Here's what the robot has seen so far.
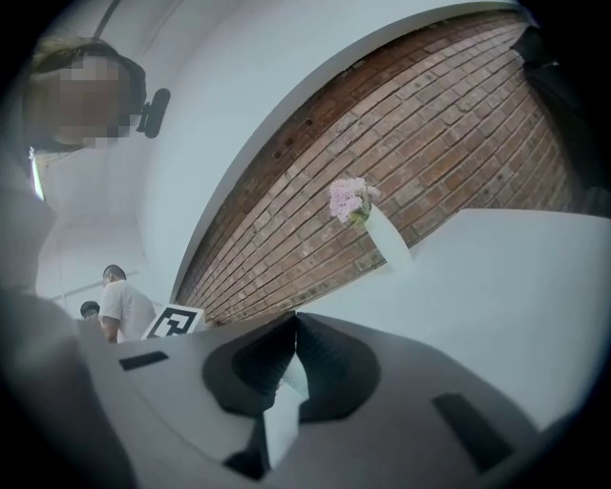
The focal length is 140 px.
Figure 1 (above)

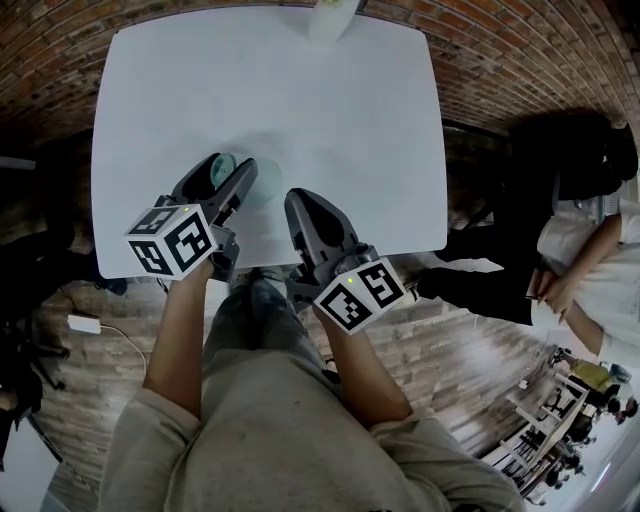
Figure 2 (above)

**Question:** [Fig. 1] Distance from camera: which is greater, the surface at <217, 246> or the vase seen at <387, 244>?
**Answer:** The surface at <217, 246>.

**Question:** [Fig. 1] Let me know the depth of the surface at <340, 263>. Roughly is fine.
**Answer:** Roughly 554 mm.

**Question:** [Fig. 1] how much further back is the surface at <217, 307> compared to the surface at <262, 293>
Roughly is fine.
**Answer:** Roughly 283 mm.

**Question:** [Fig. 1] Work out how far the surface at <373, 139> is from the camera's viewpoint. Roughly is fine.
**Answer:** Roughly 413 mm.

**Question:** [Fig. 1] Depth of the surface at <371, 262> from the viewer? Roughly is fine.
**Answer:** Roughly 500 mm.

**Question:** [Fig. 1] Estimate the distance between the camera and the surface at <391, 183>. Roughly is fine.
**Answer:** Roughly 423 mm.

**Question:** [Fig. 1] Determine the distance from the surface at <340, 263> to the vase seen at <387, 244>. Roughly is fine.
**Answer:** Roughly 221 mm.

